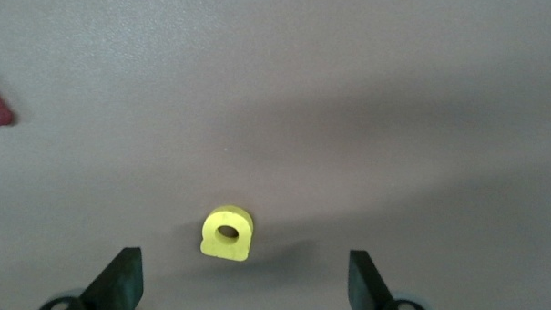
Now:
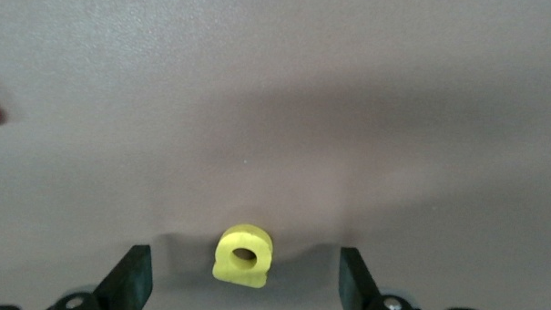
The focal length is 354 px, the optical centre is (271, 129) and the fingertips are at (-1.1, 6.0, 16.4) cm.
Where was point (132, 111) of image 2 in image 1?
[126, 109]
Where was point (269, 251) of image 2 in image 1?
[249, 227]
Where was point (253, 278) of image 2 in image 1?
[236, 252]
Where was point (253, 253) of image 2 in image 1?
[235, 229]
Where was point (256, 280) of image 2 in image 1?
[239, 254]
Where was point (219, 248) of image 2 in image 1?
[205, 226]
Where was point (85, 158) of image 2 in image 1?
[86, 151]
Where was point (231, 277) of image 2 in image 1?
[217, 252]
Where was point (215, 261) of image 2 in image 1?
[202, 238]
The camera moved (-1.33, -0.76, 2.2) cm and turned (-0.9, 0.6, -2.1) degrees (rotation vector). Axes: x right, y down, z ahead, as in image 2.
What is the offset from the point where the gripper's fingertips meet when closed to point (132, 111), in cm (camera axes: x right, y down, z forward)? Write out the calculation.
Match in image 1: (126, 109)
Lens distortion: small
Without the rotation = (126, 109) rotated by (0.9, -0.6, 2.1) degrees = (122, 98)
Disparity in y = 98 - 111 = -13 px
Pixels from centre = 98 - 129 = -31 px
Depth = (focal length · move down - pixels from centre · move ahead) / disparity = (354 · (-0.76) - (-31) · 2.2) / (-13) = (-269.04 - (-68.2)) / (-13) = -200.84 / (-13) = 15.4 cm
Right of the camera = (x - centre x) · depth / focal length = (132 - 271) · 15.4 / 354 = -6.0 cm
Down from the camera = (y - centre y) · depth / focal length = (111 - 129) · 15.4 / 354 = -0.8 cm
From the fingertips = (right, down, depth) - fingertips = (-6.0, -0.8, 15.4) - (-1.1, 6.0, 16.4) = (-4.9, -6.8, -1.0) cm
Between the fingers? no
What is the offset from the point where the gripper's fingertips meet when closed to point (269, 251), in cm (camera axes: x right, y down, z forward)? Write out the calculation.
Match in image 1: (249, 227)
Lens distortion: small
Without the rotation = (249, 227) rotated by (0.9, -0.6, 2.1) degrees = (242, 220)
Disparity in y = 220 - 251 = -31 px
Pixels from centre = 220 - 129 = 91 px
Depth = (focal length · move down - pixels from centre · move ahead) / disparity = (354 · (-0.76) - 91 · 2.2) / (-31) = (-269.04 - 200.2) / (-31) = -469.24 / (-31) = 15.1 cm
Right of the camera = (x - centre x) · depth / focal length = (269 - 271) · 15.1 / 354 = -0.1 cm
Down from the camera = (y - centre y) · depth / focal length = (251 - 129) · 15.1 / 354 = 5.2 cm
From the fingertips = (right, down, depth) - fingertips = (-0.1, 5.2, 15.1) - (-1.1, 6.0, 16.4) = (1.0, -0.8, -1.3) cm
Between the fingers? yes
